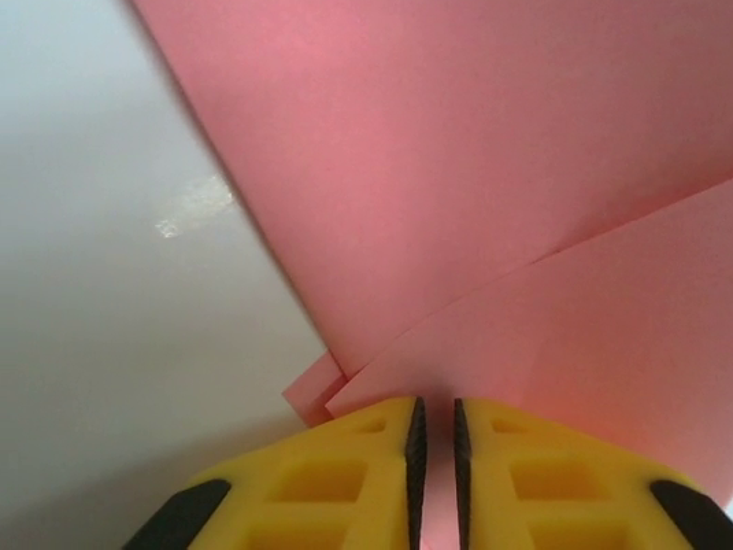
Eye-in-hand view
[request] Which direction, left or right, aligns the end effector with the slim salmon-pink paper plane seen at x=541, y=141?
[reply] right
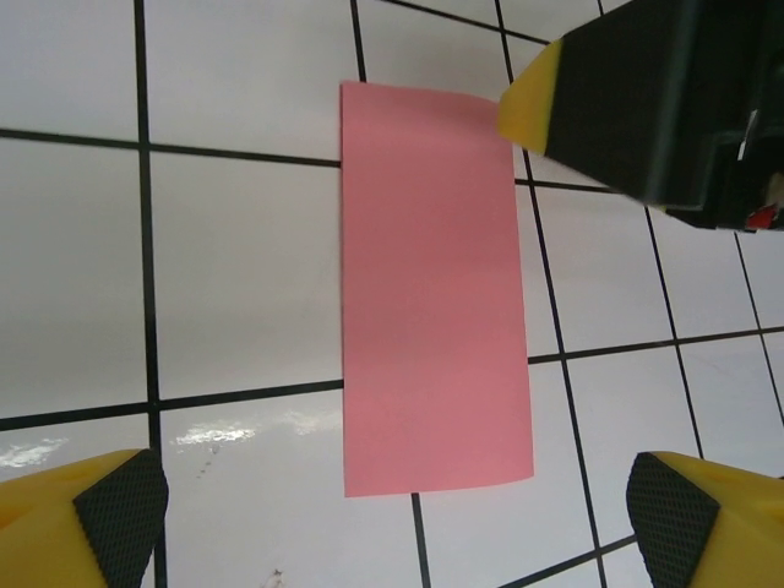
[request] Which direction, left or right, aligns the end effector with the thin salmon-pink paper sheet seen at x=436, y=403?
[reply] right
